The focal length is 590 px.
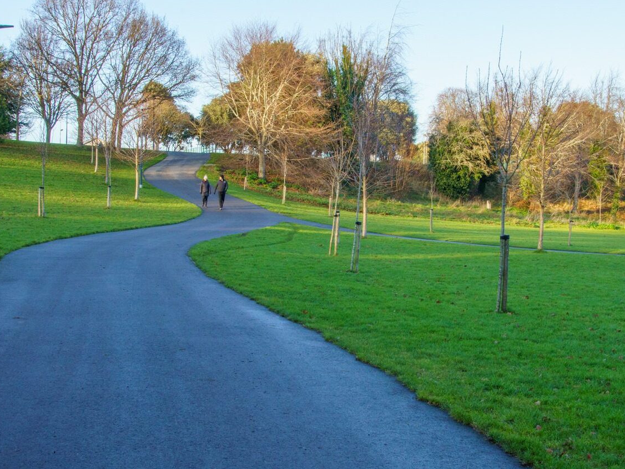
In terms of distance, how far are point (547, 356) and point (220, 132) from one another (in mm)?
50678

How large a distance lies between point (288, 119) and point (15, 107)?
24.0 meters

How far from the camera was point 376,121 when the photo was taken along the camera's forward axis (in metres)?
21.2

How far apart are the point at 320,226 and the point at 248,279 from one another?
16691mm

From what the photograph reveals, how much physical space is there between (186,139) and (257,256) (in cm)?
6372

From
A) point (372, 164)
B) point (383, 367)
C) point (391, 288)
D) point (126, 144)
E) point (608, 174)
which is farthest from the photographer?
point (608, 174)

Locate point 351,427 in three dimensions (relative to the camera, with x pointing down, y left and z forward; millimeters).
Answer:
(1640, -328, 5018)

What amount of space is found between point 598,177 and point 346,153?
33788mm

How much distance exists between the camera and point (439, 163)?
184 ft

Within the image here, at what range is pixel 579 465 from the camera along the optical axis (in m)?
4.24

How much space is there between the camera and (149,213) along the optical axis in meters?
30.3

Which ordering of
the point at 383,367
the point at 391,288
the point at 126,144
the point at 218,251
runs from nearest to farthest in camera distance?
the point at 383,367, the point at 391,288, the point at 218,251, the point at 126,144

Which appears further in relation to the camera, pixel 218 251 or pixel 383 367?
pixel 218 251

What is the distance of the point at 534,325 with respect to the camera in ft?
30.6

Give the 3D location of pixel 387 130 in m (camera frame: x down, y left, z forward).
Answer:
(-6.97, -5.06, 39.85)

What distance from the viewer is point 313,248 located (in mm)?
19651

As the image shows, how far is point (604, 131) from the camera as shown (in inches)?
2082

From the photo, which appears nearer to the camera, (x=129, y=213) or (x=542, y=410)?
(x=542, y=410)

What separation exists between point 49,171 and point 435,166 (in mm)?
33594

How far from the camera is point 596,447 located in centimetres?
458

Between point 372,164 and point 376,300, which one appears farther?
point 372,164

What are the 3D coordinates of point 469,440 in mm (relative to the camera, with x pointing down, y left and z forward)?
(1687, -1281, 4791)

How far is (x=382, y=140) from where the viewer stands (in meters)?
41.4
